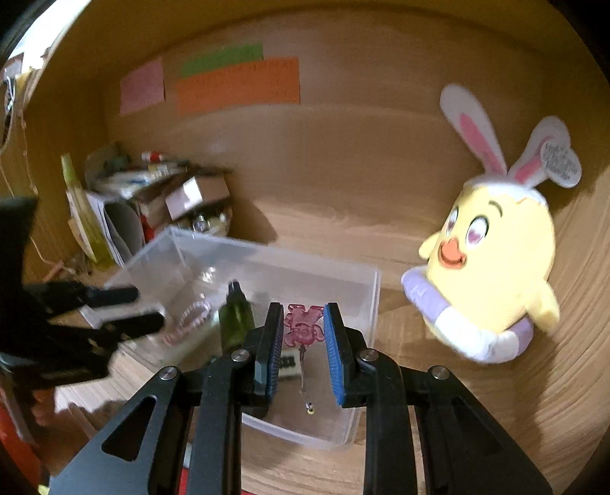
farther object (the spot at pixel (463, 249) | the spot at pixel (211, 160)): the spot at pixel (211, 160)
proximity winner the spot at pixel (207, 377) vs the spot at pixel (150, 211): the spot at pixel (207, 377)
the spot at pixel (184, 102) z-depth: 28.4 cm
